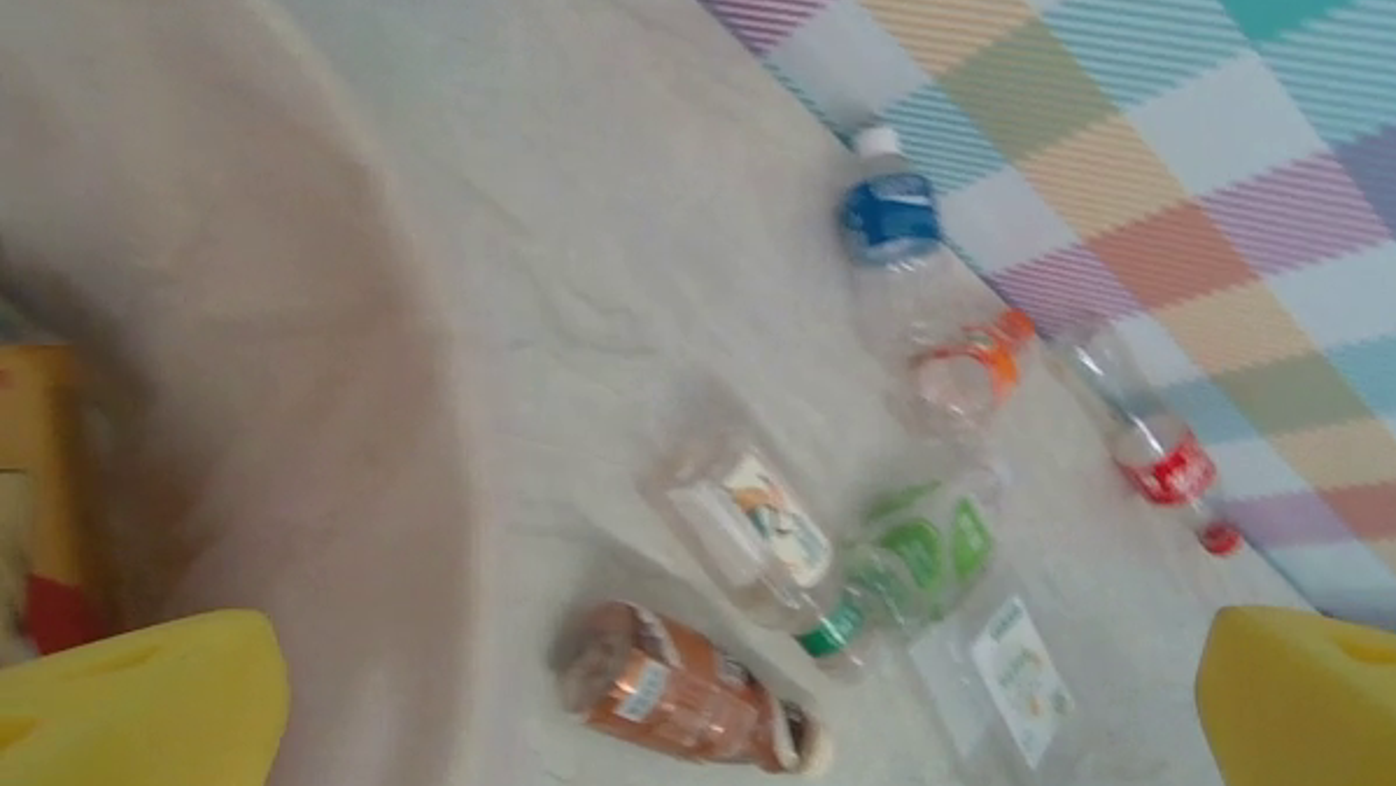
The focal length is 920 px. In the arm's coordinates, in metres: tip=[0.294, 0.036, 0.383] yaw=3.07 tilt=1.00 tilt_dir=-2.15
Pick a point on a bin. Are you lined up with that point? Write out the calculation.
Bin: pixel (280, 332)
Spot straight below the gripper: (479, 660)
Offset right in the image ≈ -0.026 m
Offset up in the image ≈ 0.068 m
Image right, in the arm's axes = (cos(yaw), sin(yaw)) = (cos(3.07), sin(3.07)) = (-0.997, 0.072)
Image up, in the arm's axes = (-sin(yaw), cos(yaw)) = (-0.072, -0.997)
Move = offset right * image right + offset up * image up = -0.026 * (-0.997, 0.072) + 0.068 * (-0.072, -0.997) = (0.021, -0.070) m
New position = tip + move = (0.294, 0.036) + (0.021, -0.070) = (0.315, -0.034) m
Distance to move = sqrt(0.021^2 + (-0.070)^2) = 0.073 m
Lined up (within 0.02 m)? 0.073 >= 0.02, so no
